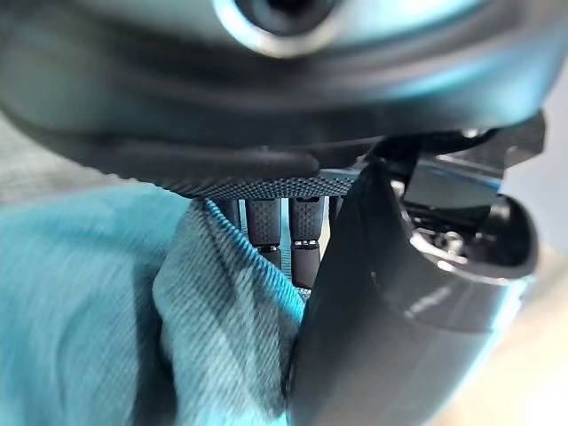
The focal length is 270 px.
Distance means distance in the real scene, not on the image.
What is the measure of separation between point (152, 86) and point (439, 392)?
0.091 metres

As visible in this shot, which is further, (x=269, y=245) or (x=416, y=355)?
(x=269, y=245)

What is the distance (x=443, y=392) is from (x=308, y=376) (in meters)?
0.036

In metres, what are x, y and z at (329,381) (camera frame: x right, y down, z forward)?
(0.009, 0.044, 0.075)

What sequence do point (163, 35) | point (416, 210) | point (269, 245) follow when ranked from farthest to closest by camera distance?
point (269, 245), point (416, 210), point (163, 35)

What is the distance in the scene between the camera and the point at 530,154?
5.9cm

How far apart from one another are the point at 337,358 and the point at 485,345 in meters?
0.034

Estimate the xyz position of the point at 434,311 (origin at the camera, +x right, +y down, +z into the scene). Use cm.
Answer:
(2.8, 1.8, 5.5)

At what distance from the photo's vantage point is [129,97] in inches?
1.89

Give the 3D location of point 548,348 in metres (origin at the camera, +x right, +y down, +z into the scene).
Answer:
(0.204, 0.101, 0.216)

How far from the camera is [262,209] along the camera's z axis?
0.124 meters

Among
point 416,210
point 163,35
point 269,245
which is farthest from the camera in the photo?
point 269,245

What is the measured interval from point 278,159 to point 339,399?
0.220 feet

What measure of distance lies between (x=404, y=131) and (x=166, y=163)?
2.04 inches

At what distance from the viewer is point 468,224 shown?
0.061 meters

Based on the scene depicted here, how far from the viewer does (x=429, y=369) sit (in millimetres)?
62

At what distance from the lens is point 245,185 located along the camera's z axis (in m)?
0.081

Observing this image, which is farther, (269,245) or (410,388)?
(269,245)

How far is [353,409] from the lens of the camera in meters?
0.074

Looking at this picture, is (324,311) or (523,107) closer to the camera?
(523,107)

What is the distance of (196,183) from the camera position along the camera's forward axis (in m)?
0.073

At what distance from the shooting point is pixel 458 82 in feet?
0.149
